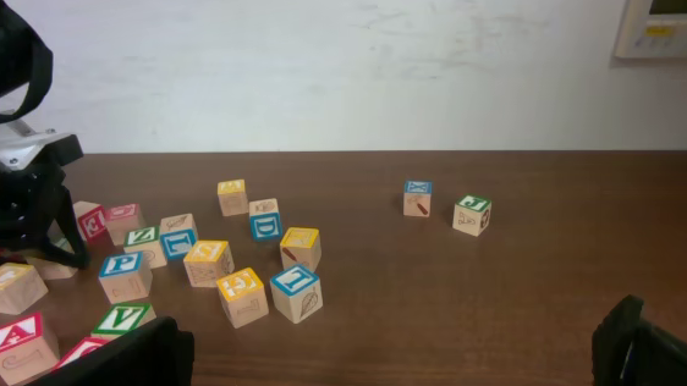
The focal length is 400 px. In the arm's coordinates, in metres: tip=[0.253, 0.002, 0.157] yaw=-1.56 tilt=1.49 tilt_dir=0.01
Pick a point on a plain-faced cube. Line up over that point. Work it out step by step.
Plain-faced cube: at (126, 273)
Where the gripper would land: below the picture
Offset right in the picture ≈ -0.216 m
Offset up in the picture ≈ 0.194 m
Picture right, in the arm's axes = (cos(yaw), sin(yaw)) = (cos(-1.56), sin(-1.56)) = (0.011, -1.000)
Picture up, in the arm's axes = (-sin(yaw), cos(yaw)) = (1.000, 0.011)
Move = offset right * picture right + offset up * picture up = -0.216 * (0.011, -1.000) + 0.194 * (1.000, 0.011) = (0.192, 0.218) m
Goal = tip + move = (0.253, 0.002) + (0.192, 0.218) = (0.445, 0.220) m
Distance to move = sqrt(0.192^2 + 0.218^2) = 0.290 m
Lined up before the move (within 0.02 m)? 0.290 >= 0.02, so no
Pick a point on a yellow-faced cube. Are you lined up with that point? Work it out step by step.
Yellow-faced cube: at (208, 259)
Where the gripper would land: below the picture
Offset right in the picture ≈ -0.151 m
Offset up in the picture ≈ 0.211 m
Picture right, in the arm's axes = (cos(yaw), sin(yaw)) = (cos(-1.56), sin(-1.56)) = (0.011, -1.000)
Picture up, in the arm's axes = (-sin(yaw), cos(yaw)) = (1.000, 0.011)
Move = offset right * picture right + offset up * picture up = -0.151 * (0.011, -1.000) + 0.211 * (1.000, 0.011) = (0.209, 0.153) m
Goal = tip + move = (0.253, 0.002) + (0.209, 0.153) = (0.462, 0.155) m
Distance to move = sqrt(0.209^2 + 0.153^2) = 0.259 m
Lined up (within 0.02 m)? 0.259 >= 0.02, so no
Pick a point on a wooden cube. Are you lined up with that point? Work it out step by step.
Wooden cube: at (297, 294)
Where the gripper would land: below the picture
Offset right in the picture ≈ -0.065 m
Offset up in the picture ≈ 0.169 m
Picture right, in the arm's axes = (cos(yaw), sin(yaw)) = (cos(-1.56), sin(-1.56)) = (0.011, -1.000)
Picture up, in the arm's axes = (-sin(yaw), cos(yaw)) = (1.000, 0.011)
Move = offset right * picture right + offset up * picture up = -0.065 * (0.011, -1.000) + 0.169 * (1.000, 0.011) = (0.168, 0.067) m
Goal = tip + move = (0.253, 0.002) + (0.168, 0.067) = (0.421, 0.069) m
Distance to move = sqrt(0.168^2 + 0.067^2) = 0.181 m
Lined up (within 0.02 m)? 0.181 >= 0.02, so no
